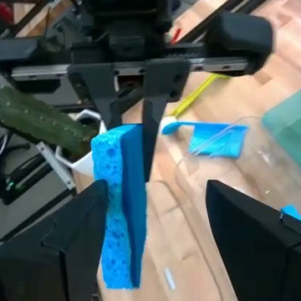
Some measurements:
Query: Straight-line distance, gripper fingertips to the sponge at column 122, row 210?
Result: 1.7 cm
